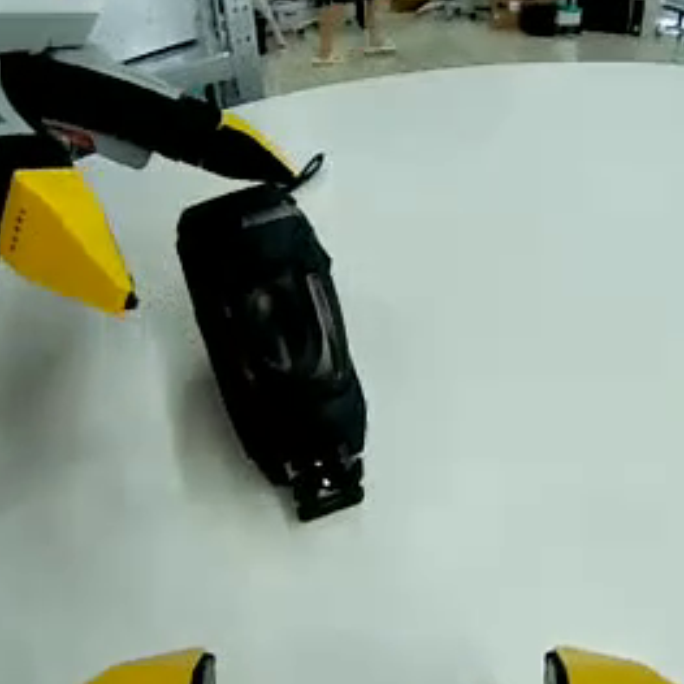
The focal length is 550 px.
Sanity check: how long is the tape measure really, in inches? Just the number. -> 4.4
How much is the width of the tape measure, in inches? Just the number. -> 1.7
